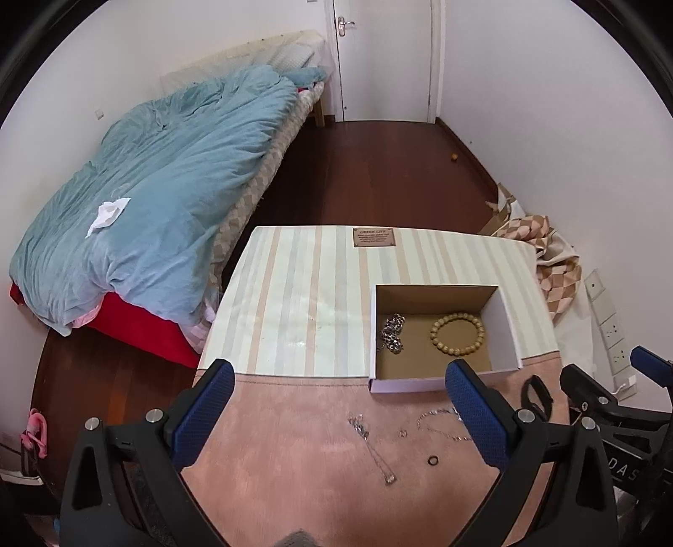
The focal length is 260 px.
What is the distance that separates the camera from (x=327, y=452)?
0.266 m

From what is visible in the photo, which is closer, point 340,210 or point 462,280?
point 462,280

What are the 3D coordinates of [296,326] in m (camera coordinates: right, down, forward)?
(-0.060, 0.059, 0.372)

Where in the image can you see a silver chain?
[392,333]

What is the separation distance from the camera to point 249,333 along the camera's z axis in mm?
369

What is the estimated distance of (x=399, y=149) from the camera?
5.323ft

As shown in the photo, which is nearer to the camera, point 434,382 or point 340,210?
point 434,382

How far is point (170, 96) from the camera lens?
1200 mm

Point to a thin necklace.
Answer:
(360,426)

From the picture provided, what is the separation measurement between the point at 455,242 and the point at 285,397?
394 mm

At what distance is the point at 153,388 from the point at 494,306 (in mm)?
1061

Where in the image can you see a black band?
(536,389)

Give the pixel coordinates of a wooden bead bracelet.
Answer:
[457,332]

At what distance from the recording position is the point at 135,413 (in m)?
0.663

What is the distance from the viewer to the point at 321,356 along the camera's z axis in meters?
0.343

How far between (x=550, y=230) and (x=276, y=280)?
1018mm

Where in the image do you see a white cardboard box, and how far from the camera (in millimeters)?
(414, 385), 263 millimeters

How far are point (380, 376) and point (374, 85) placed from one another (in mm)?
2350

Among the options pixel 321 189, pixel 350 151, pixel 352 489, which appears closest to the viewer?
pixel 352 489

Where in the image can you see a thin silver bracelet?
(441, 420)

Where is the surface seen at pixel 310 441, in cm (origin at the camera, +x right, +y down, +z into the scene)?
(-3.3, 19.1, 27.4)

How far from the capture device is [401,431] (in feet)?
0.899

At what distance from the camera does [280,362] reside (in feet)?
1.117
